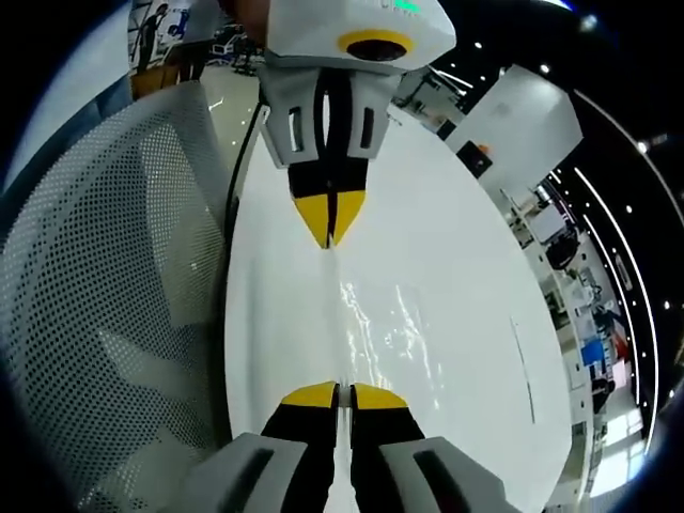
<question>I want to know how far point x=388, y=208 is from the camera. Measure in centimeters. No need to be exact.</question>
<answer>It's roughly 37 centimeters from the lens.</answer>
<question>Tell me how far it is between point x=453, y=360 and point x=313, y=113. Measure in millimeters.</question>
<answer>Estimated: 325 millimeters.</answer>
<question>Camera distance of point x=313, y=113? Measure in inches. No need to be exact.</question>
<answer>Roughly 4 inches from the viewpoint.</answer>
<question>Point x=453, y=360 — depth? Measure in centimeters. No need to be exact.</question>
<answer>Depth: 27 centimeters.</answer>
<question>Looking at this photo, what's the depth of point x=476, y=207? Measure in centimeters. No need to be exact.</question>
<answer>It's roughly 62 centimeters from the lens.</answer>
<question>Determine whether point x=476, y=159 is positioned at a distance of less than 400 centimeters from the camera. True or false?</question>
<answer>true</answer>
